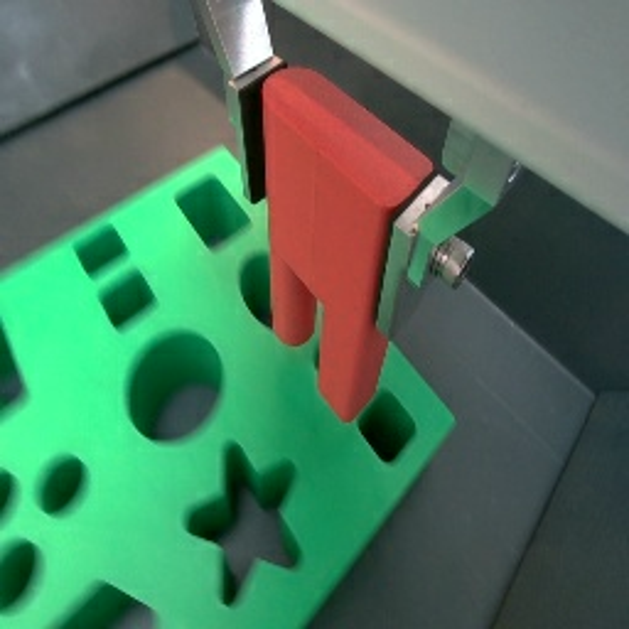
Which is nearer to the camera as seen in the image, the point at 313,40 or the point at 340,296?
the point at 340,296

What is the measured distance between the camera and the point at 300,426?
0.205m

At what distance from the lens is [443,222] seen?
100mm

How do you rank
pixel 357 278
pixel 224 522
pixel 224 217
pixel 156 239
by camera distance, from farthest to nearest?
pixel 224 217 → pixel 156 239 → pixel 224 522 → pixel 357 278

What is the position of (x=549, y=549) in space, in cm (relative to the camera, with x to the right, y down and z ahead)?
(13.9, 10.1, 21.8)

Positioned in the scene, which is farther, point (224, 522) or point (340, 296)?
point (224, 522)

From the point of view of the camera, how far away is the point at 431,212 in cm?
10.1

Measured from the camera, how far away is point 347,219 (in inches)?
4.75

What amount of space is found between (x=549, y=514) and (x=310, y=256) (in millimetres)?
203

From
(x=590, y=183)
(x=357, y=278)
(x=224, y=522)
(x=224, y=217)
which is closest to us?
(x=590, y=183)

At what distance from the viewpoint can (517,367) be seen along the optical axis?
0.940 feet

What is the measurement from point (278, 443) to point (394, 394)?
68 mm

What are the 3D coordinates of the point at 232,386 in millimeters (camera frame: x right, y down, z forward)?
(-42, 30, 213)

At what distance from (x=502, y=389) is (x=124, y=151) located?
0.371 metres

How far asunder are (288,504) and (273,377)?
5.4 cm

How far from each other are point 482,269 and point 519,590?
0.175 m

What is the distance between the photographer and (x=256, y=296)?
11.25 inches

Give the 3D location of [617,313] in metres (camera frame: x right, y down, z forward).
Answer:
(0.206, -0.001, 0.252)

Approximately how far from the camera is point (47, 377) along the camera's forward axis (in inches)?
8.24

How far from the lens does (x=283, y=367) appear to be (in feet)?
0.723

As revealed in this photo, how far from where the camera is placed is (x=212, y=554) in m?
0.175

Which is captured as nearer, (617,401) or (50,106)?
(617,401)

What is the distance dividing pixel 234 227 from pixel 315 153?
189mm
